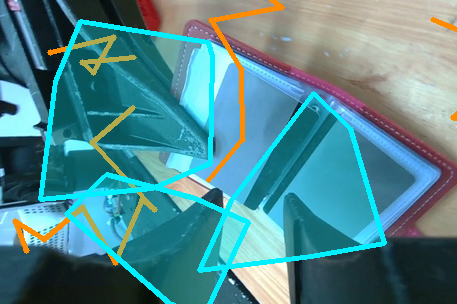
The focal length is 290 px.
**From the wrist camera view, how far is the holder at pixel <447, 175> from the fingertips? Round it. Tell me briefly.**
The gap between the jaw tips and the holder at pixel <447, 175> is about 10 centimeters.

